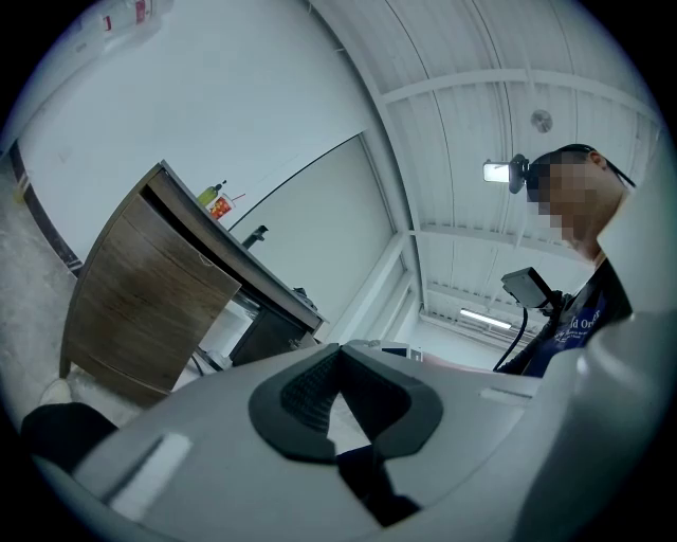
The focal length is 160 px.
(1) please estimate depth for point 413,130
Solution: Roughly 1.63 m.
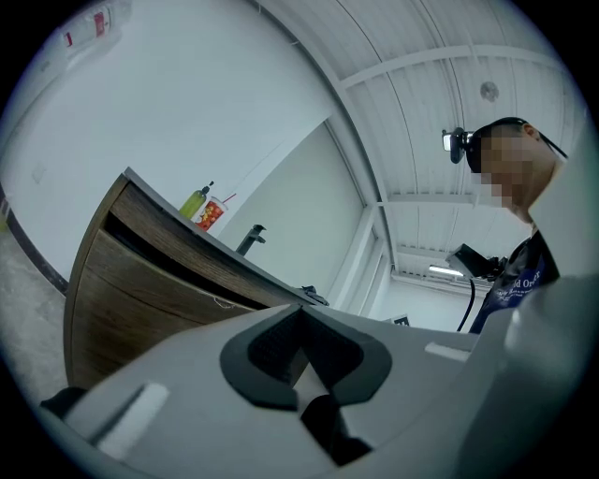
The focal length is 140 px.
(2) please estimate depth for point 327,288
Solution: Roughly 2.02 m.
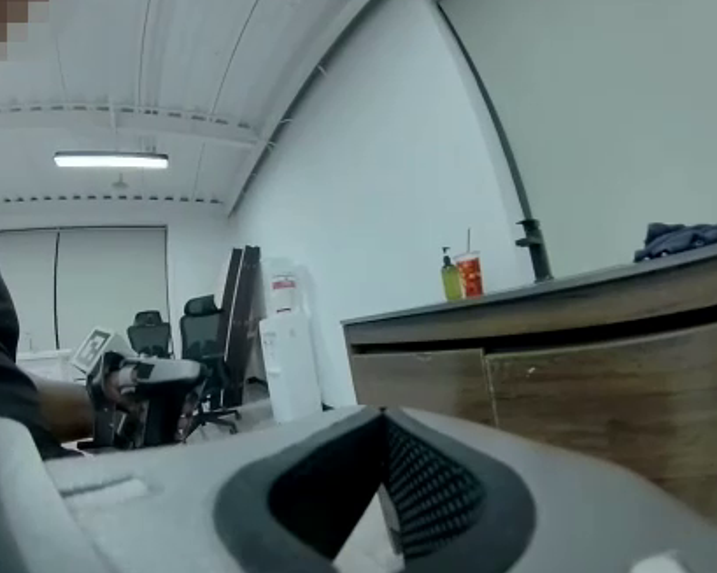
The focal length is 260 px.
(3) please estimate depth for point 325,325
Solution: Roughly 2.07 m.
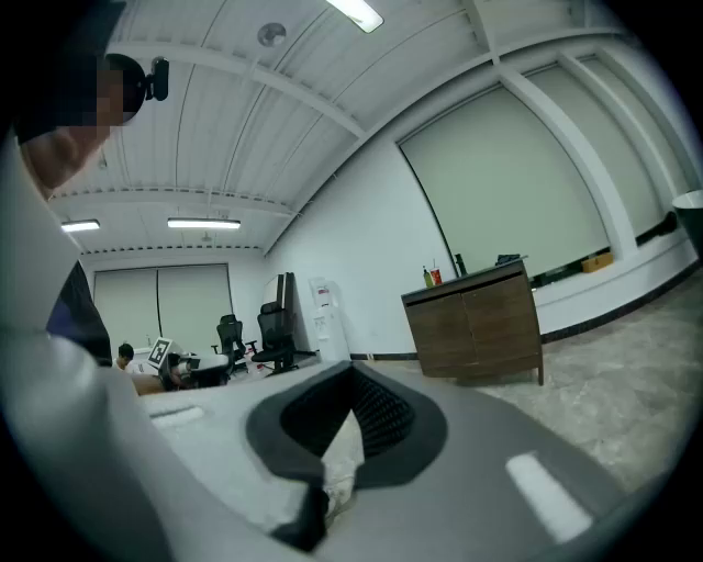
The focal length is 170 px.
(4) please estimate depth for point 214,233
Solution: Roughly 3.21 m.
